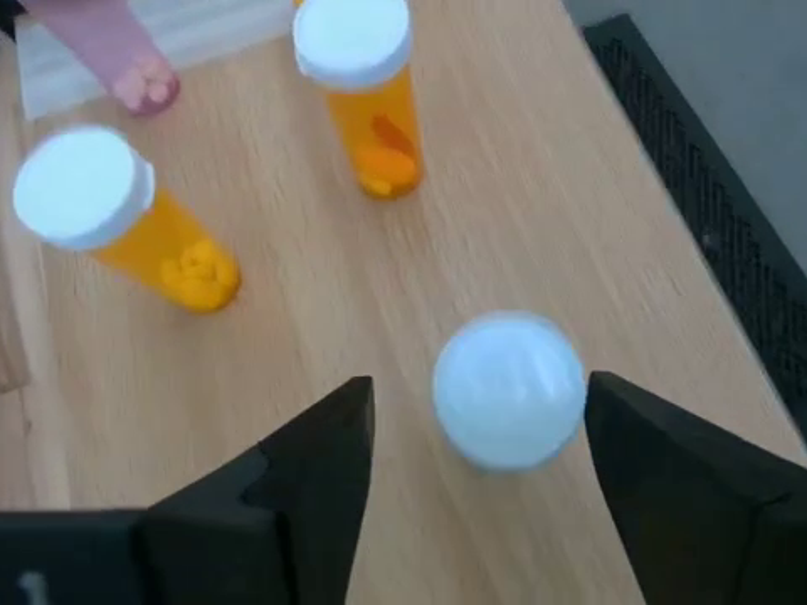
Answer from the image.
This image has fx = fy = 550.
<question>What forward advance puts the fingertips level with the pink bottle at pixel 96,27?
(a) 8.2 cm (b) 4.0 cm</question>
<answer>a</answer>
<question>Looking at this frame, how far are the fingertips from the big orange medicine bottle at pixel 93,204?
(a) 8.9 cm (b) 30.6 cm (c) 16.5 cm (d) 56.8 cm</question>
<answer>a</answer>
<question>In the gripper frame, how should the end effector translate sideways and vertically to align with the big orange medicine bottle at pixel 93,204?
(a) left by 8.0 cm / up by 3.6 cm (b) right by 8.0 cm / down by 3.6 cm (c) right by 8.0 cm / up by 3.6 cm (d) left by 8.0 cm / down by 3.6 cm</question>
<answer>a</answer>
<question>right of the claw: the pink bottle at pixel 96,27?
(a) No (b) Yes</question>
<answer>a</answer>
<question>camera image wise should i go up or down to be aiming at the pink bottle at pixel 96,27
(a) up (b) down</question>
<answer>a</answer>
